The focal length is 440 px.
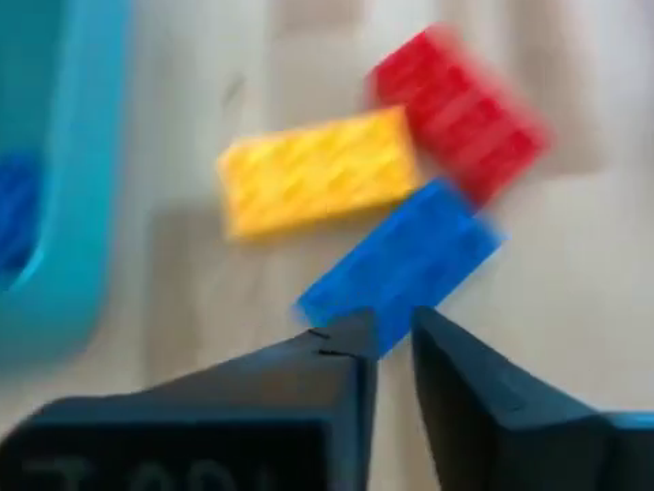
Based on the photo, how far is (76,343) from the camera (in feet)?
0.54

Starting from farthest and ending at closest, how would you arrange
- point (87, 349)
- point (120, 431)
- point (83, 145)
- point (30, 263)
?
1. point (87, 349)
2. point (83, 145)
3. point (30, 263)
4. point (120, 431)

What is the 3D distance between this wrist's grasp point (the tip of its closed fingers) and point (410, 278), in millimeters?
36

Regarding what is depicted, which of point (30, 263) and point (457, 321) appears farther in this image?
point (457, 321)

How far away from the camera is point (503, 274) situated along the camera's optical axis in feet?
0.52

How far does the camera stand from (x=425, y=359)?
88 millimetres

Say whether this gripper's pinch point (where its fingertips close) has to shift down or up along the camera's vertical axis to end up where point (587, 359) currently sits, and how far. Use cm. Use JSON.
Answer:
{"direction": "down", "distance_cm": 2.0}

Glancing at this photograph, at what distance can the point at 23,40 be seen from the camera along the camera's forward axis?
0.20m

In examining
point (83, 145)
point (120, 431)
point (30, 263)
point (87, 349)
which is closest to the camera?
point (120, 431)

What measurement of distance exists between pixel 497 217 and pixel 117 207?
0.15 meters

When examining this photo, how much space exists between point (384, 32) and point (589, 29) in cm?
8.6

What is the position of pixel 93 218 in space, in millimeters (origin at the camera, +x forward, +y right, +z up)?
(151, -77, 9)

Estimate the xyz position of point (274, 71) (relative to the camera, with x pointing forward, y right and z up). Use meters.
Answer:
(0.187, -0.022, 0.073)

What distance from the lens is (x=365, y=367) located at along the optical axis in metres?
0.07

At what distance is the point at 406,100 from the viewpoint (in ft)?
0.52

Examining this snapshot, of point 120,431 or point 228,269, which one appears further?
point 228,269

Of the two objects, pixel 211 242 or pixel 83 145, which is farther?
pixel 211 242

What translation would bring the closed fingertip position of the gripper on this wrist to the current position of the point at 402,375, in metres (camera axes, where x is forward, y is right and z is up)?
(0.045, 0.010, -0.026)

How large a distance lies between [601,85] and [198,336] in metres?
0.19

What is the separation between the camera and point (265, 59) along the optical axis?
189mm

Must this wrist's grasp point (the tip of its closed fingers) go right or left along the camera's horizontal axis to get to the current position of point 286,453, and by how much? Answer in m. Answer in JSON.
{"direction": "left", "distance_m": 0.020}

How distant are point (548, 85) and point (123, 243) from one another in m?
0.18

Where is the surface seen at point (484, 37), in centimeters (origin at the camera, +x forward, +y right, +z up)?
(18.2, 6.6, 8.7)

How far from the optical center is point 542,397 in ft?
0.20

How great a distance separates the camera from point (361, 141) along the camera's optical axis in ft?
0.50

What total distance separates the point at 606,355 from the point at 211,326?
5.57 inches

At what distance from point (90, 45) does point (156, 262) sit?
7.6cm
